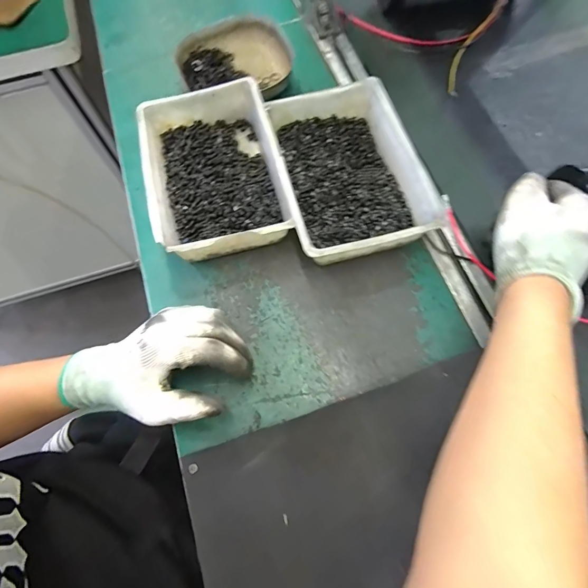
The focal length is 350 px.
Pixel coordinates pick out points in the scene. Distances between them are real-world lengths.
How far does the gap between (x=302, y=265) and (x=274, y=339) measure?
0.09m

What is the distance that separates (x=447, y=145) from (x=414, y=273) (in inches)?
7.47

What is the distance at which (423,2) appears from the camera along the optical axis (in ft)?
1.63

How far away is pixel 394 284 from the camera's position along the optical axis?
36.8cm

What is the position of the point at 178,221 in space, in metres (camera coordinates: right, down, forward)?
(-0.123, -0.078, 0.377)

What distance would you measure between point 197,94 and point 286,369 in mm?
325

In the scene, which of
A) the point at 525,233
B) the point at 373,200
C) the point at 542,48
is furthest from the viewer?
the point at 542,48

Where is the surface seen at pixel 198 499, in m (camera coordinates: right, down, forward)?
(-0.082, 0.177, 0.303)

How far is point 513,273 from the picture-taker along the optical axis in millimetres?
262

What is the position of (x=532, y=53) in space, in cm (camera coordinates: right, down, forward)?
(32.1, -32.4, 47.5)

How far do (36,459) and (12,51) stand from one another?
0.55m

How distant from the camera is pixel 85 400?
0.31 metres

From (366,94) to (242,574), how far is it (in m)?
0.49

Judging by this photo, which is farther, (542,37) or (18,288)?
(18,288)

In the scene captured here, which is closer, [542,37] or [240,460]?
[240,460]

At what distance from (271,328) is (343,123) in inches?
10.12

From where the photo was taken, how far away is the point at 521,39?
19.14 inches

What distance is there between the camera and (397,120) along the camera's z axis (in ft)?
1.23

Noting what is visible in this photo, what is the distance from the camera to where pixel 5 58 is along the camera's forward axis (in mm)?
491

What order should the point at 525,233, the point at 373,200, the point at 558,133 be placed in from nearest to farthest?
the point at 525,233, the point at 373,200, the point at 558,133

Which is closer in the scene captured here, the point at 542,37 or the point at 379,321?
the point at 379,321

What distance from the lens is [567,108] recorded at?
43.7cm

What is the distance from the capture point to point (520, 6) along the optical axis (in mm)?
519
